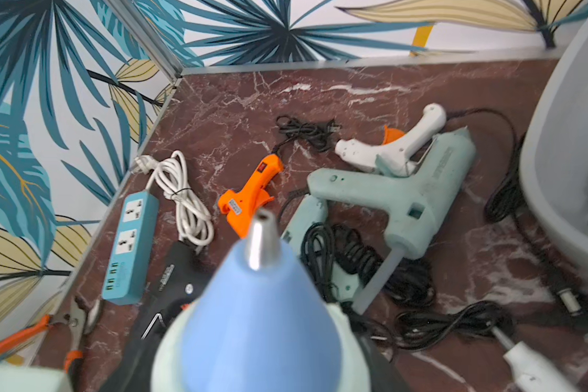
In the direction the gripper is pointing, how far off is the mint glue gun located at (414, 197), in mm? Roughly 241 mm.
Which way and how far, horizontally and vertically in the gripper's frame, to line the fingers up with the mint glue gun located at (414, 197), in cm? 16.4 cm to the right and 10.8 cm down.
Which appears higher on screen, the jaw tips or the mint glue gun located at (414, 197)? The mint glue gun located at (414, 197).
